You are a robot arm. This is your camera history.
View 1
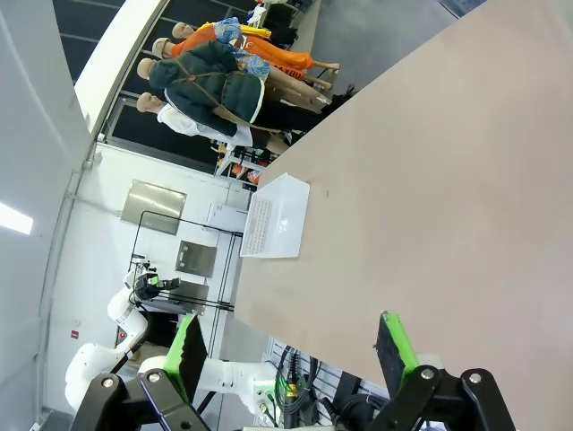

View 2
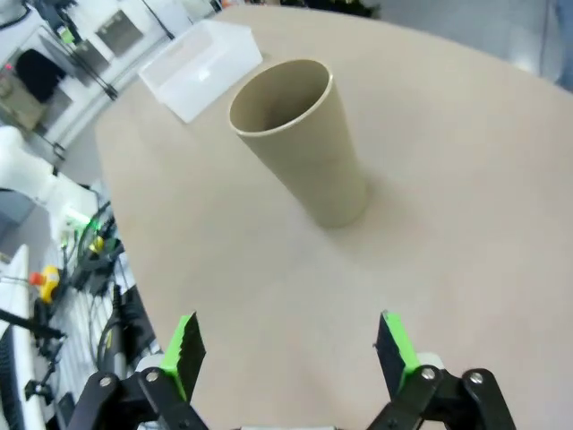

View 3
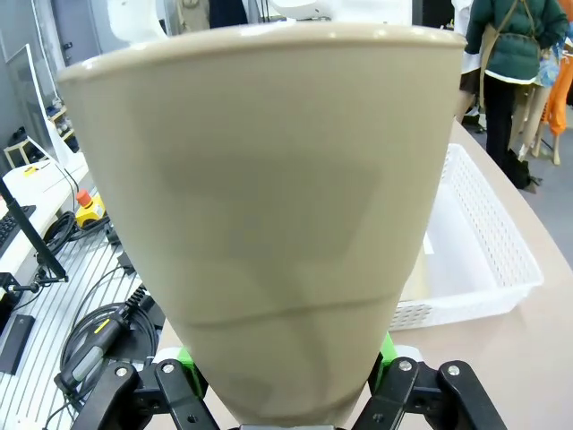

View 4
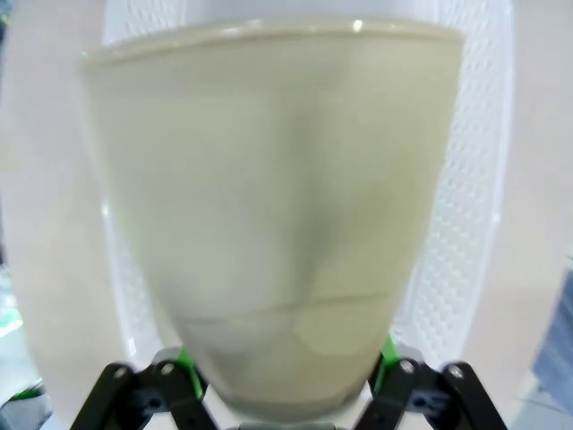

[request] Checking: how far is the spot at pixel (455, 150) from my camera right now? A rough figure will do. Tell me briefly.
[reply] I'd say 21 cm.
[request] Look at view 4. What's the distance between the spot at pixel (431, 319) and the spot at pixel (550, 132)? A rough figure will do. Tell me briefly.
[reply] Somewhere around 19 cm.
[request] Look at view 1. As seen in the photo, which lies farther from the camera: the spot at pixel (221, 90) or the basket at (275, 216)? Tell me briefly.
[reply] That's the spot at pixel (221, 90).
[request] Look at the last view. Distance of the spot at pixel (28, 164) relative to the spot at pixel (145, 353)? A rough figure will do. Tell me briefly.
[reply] That's roughly 22 cm.
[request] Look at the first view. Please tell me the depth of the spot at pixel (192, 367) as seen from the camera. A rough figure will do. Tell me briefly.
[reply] Close to 12 cm.
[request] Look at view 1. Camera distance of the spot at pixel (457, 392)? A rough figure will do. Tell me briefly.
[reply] Close to 8 cm.
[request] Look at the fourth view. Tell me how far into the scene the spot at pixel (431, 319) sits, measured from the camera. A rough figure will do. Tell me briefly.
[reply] The spot at pixel (431, 319) sits about 24 cm away.
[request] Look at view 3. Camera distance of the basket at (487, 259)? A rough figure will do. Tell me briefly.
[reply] Close to 40 cm.
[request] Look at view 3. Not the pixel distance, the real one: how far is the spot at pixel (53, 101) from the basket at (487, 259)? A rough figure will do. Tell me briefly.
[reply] Around 351 cm, point to point.
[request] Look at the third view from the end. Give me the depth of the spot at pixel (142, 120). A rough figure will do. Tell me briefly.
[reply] It's about 69 cm away.
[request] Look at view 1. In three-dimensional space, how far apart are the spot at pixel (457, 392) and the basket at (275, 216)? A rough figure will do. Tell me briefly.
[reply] Just about 94 cm.
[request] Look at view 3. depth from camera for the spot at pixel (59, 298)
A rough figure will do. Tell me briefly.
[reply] I'd estimate 60 cm.
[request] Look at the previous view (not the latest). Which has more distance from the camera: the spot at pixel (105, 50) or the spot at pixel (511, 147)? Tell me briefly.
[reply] I'd go with the spot at pixel (105, 50).
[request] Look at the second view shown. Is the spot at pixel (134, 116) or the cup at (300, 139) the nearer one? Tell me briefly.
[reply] The closer one is the cup at (300, 139).
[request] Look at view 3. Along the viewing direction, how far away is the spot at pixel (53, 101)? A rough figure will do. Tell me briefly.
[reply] Looks like 244 cm.
